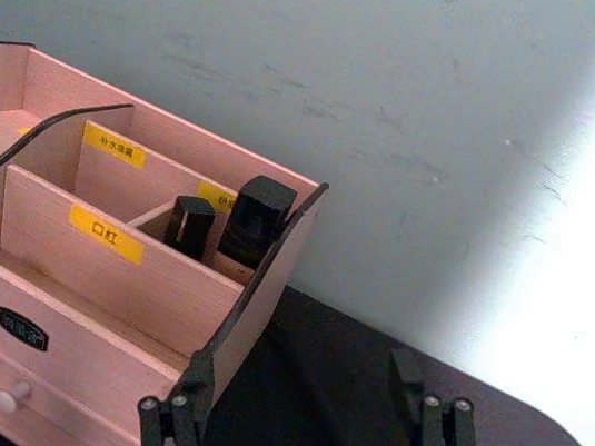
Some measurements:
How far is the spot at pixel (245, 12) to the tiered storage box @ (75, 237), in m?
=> About 0.243 m
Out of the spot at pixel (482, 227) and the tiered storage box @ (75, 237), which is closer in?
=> The tiered storage box @ (75, 237)
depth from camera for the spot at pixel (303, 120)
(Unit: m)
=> About 0.396 m
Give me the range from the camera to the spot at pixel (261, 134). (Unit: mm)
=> About 410 mm
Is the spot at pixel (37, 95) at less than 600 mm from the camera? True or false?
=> True
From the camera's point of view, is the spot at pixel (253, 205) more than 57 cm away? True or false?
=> False
